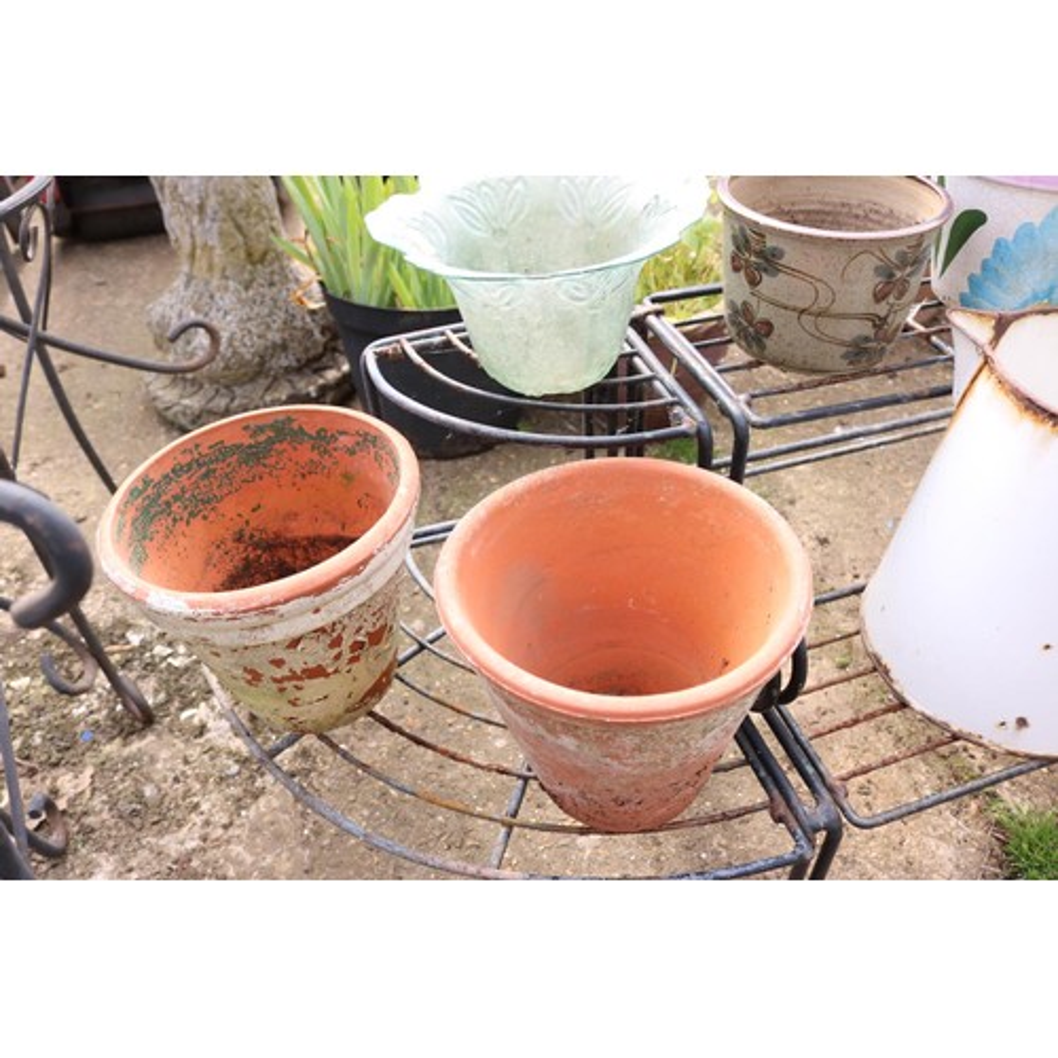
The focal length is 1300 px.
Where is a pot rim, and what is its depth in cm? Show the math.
Location: (637, 703)
Edges: (439, 610), (811, 610)
Apparent size = 811 - 439 = 372 px
Physical size ≈ 19.0 cm
Distance = focal length * physical size / apparent size = 1300 * 19.0 / 372 = 66.4 cm
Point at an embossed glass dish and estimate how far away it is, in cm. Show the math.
Location: (540, 265)
Edges: (371, 231), (671, 244)
Apparent size = sqrt((671 - 371)^2 + (244 - 231)^2) = 300 px
Physical size ≈ 18.9 cm
Distance = focal length * physical size / apparent size = 1300 * 18.9 / 300 = 81.9 cm
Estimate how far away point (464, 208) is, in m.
0.83
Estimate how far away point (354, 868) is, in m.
1.04
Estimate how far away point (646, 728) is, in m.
0.66
